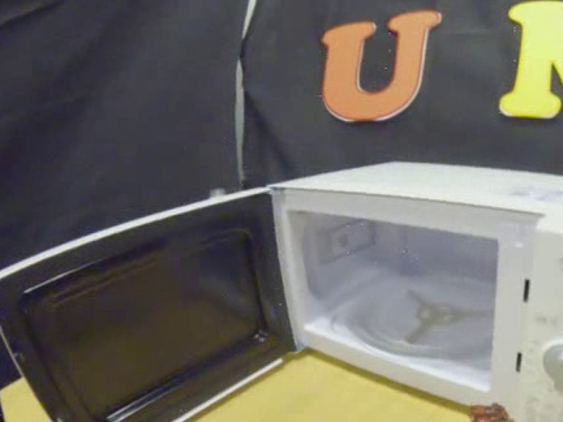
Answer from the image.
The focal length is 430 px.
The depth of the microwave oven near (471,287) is 0.604 metres.
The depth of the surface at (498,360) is 0.322 metres.
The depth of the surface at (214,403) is 0.483 metres.
